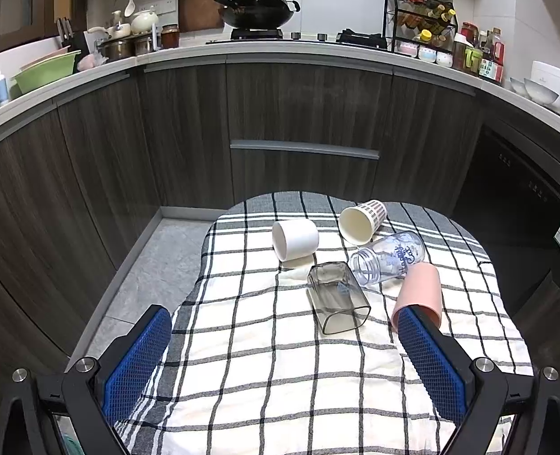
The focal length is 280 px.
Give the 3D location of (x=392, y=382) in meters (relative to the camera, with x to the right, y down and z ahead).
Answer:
(0.148, 0.206, 0.300)

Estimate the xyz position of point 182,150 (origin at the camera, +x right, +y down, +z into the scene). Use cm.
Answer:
(-41.8, -33.0, 109.7)

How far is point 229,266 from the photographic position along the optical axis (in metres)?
0.468

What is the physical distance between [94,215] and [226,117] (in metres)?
0.615

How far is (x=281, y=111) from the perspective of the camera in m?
0.961

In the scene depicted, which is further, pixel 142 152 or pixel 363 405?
pixel 142 152

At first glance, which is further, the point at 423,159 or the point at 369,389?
the point at 423,159

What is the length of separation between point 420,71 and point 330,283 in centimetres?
86.0

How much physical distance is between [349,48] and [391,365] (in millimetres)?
912

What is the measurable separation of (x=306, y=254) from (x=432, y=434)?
0.352 m

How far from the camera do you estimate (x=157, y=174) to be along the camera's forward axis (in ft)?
3.900

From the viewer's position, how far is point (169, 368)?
0.312m

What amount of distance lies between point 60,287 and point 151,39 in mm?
1273

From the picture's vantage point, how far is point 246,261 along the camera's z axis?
0.477m

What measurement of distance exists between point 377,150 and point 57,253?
1.180 m

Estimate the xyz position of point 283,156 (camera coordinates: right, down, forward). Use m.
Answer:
(0.015, -0.283, 1.075)

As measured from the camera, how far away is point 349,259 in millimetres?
485

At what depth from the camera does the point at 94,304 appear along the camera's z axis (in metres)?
0.798

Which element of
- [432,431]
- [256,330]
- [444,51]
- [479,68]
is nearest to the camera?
[432,431]

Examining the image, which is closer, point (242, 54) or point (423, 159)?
point (242, 54)

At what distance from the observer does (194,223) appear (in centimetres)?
134.4

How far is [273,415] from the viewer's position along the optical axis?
271 mm

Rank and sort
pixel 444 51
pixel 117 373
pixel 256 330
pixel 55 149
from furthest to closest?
pixel 444 51, pixel 55 149, pixel 256 330, pixel 117 373
